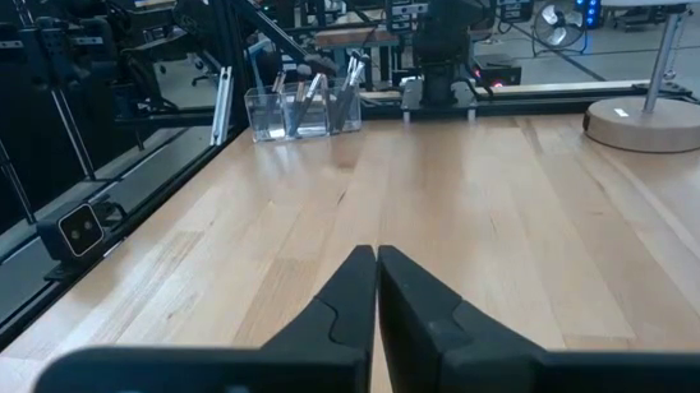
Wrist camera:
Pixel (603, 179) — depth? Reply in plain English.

Along the camera's viewing axis, pixel (603, 179) is 48.3 cm out.

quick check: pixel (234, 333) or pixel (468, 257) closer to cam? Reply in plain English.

Of pixel (234, 333) and pixel (468, 257), the one in front from the camera's view is pixel (234, 333).

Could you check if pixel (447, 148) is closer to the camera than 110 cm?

yes

